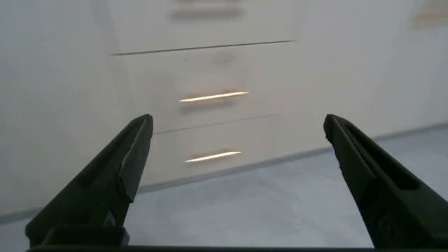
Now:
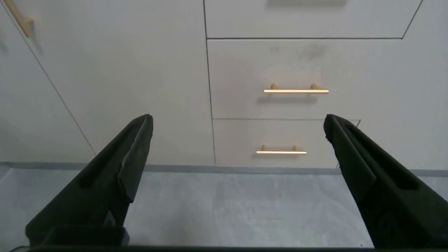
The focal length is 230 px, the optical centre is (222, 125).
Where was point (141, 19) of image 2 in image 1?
[28, 39]
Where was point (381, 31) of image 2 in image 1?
[275, 37]
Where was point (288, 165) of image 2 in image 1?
[222, 167]
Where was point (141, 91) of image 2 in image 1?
[44, 119]
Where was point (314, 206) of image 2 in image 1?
[251, 200]
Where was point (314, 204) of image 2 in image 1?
[251, 198]
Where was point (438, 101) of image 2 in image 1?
[328, 90]
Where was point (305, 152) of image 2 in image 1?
[238, 152]
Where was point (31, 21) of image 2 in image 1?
out of view
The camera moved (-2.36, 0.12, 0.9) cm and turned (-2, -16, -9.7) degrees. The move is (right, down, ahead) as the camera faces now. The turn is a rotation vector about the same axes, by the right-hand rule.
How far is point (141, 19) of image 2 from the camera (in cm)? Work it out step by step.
Match in image 1: (28, 39)
Lens distortion: small
Corrected for the turn = (28, 39) rotated by (2, 16, 9.7) degrees = (131, 22)
Shift in x = 131 - 141 = -10 px
Pixels from centre = 131 - 222 = -91 px
Depth = (focal length * move right - pixels from centre * move ahead) / shift = (230 * (-2.36) - (-91) * 0.9) / (-10) = (-542.8 - (-81.9)) / (-10) = -460.9 / (-10) = 46.1 cm
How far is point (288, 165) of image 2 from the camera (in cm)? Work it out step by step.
Match in image 1: (222, 167)
Lens distortion: small
Corrected for the turn = (222, 167) rotated by (2, 16, 9.7) degrees = (281, 165)
Shift in x = 281 - 288 = -7 px, too small to triangulate
Depth by eye: about 82.1 cm
